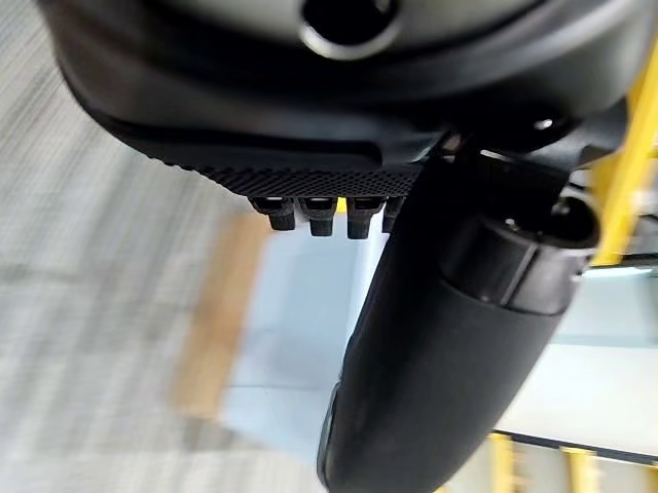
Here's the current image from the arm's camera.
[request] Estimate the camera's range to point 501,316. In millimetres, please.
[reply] Depth: 56 mm.
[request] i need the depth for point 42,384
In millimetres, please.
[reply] Its depth is about 513 mm.
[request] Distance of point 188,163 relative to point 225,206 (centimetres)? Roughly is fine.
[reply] I get 95 cm.
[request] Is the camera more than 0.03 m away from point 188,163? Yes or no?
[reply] yes
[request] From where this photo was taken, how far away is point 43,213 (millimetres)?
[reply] That's 557 mm.
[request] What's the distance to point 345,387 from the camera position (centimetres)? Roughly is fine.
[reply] I'd estimate 8 cm.
